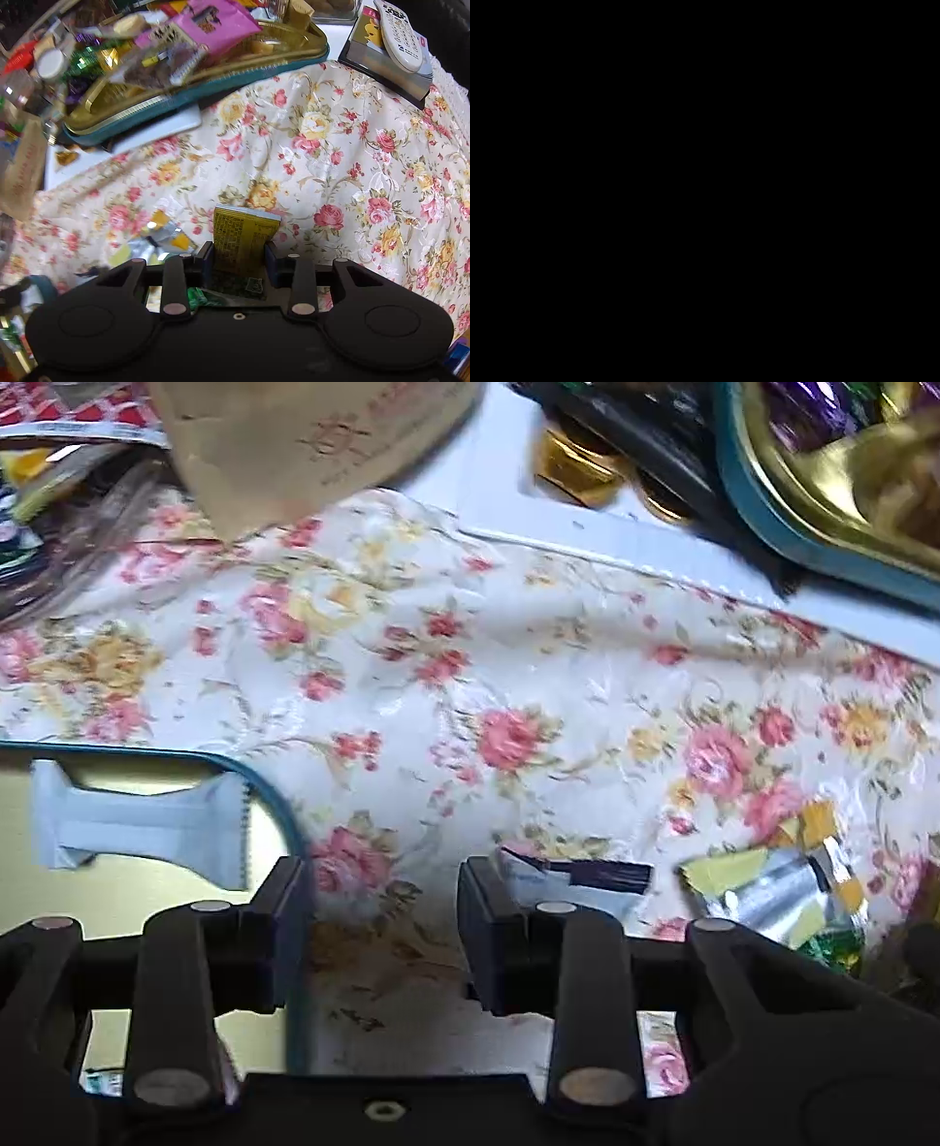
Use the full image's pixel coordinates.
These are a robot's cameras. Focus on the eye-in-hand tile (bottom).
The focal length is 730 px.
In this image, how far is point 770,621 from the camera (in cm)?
24.6

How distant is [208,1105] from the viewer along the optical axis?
0.195 feet

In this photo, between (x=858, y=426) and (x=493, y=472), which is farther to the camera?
(x=493, y=472)

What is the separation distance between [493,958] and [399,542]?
0.573 ft

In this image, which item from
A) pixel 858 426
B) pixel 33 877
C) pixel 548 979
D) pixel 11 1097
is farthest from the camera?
pixel 33 877

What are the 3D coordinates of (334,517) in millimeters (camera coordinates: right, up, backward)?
(-48, 90, -250)

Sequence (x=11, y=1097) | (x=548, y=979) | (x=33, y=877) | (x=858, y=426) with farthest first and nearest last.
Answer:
(x=33, y=877)
(x=858, y=426)
(x=548, y=979)
(x=11, y=1097)

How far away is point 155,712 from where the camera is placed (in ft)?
0.80

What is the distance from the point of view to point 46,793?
8.66 inches

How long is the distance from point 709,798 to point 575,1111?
20.8 centimetres

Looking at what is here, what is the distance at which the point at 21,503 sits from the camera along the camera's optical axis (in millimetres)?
211

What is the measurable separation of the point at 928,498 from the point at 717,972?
23.9 centimetres

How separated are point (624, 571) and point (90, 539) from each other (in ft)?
0.65

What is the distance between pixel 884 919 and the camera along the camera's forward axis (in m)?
0.25

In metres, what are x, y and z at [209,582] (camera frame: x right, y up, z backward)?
(-0.088, 0.061, -0.231)

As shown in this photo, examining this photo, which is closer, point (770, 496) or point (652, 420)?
point (770, 496)

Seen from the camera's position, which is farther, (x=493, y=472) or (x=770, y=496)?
(x=493, y=472)

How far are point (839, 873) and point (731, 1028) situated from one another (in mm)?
212

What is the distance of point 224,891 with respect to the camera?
23.7cm

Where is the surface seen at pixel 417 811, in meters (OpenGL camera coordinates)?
(-0.017, -0.016, -0.248)

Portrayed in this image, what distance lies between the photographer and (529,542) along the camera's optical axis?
9.75 inches

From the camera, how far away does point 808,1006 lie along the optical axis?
8.0 centimetres

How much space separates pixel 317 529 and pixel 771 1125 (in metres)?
0.24
